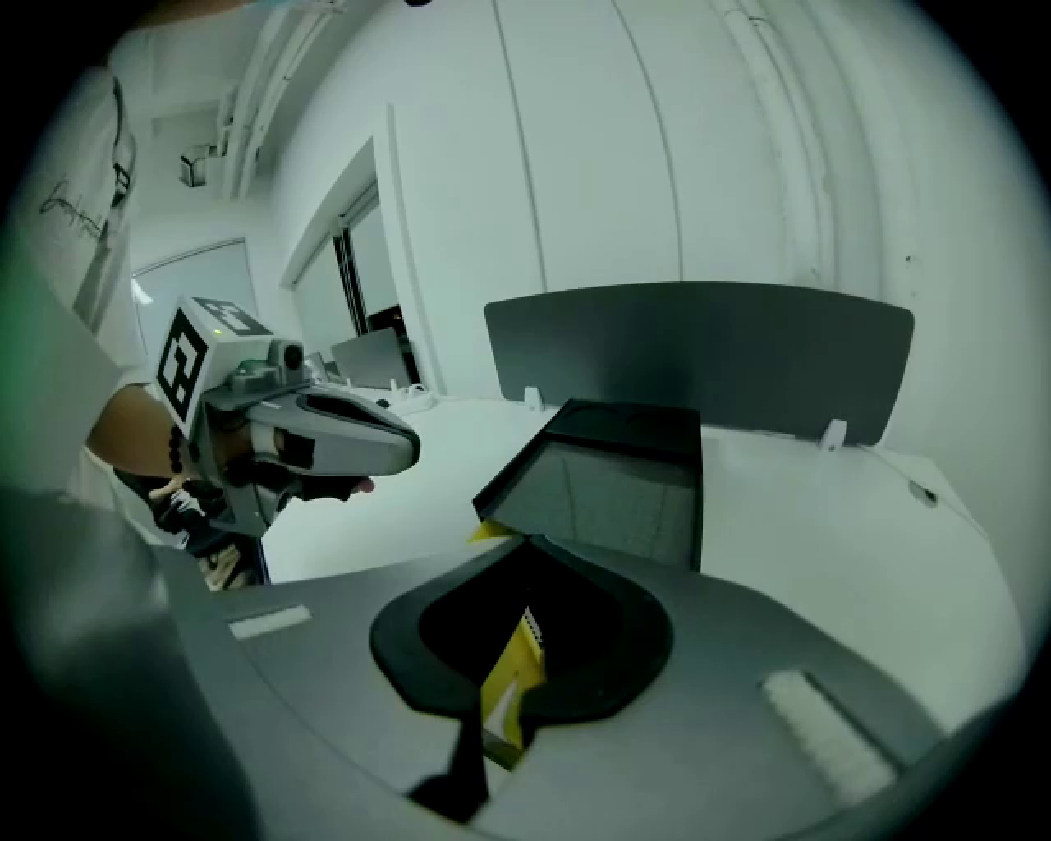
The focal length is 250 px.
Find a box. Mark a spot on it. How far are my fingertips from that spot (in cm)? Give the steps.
Where the fingertips would meet: pixel (512, 533), depth ≈ 10.7 cm
Box: pixel (614, 478), depth ≈ 25.5 cm
Forward = object depth - fingertip depth = 25.5 - 10.7 = 14.8 cm
Right of the fingertips ≈ 10.1 cm
Down from the fingertips ≈ 1.4 cm
Straight-line distance = √(forward² + right² + down²) = √(14.8² + 10.1² + 1.4²) = 18.0 cm
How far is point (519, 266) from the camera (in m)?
0.550
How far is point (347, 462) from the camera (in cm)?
12.3
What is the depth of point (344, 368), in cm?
118.0
